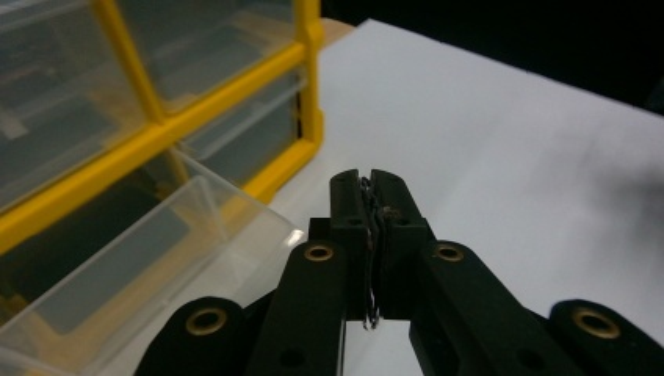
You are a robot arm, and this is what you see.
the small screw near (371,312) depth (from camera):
9 cm
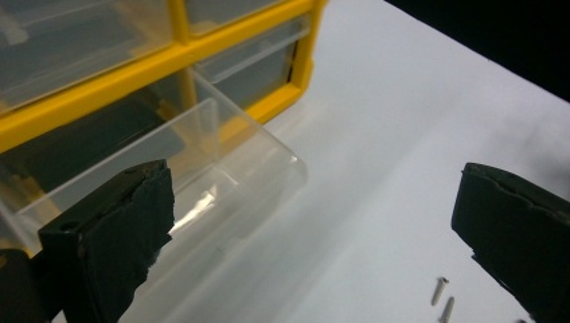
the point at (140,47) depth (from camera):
16 cm
